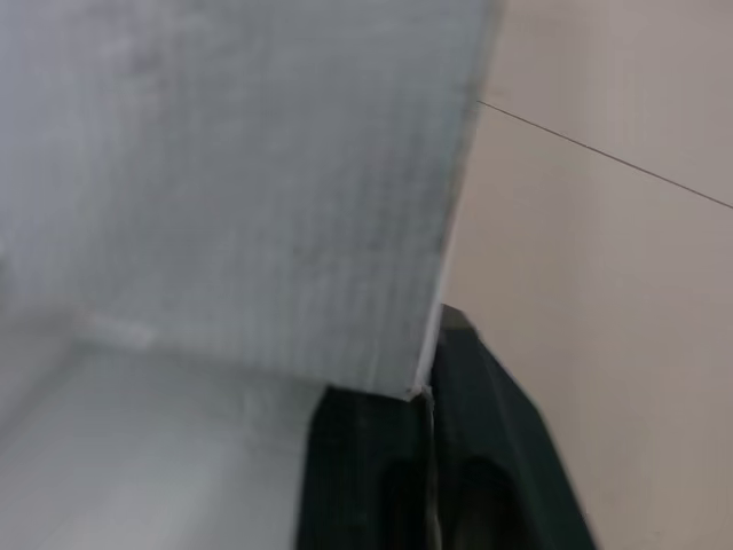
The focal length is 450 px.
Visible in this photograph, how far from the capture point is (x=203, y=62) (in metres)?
0.079

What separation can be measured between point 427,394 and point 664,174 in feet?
0.607

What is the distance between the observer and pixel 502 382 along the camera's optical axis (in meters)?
0.063

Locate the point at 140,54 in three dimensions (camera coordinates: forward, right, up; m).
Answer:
(0.082, -0.042, 0.041)

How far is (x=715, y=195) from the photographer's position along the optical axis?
0.186 metres

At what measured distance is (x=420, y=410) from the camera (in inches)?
2.43

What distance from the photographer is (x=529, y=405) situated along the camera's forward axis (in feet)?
0.204

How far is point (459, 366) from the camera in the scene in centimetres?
6.2

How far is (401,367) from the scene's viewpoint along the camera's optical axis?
6.3cm

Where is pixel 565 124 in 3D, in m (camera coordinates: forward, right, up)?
(0.206, 0.090, 0.070)

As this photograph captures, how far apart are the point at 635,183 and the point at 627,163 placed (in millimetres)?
12

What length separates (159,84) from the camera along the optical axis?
82 millimetres

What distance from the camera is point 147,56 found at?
0.267 feet

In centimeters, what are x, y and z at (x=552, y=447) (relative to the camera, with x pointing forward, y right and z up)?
(6.1, 2.5, -2.3)
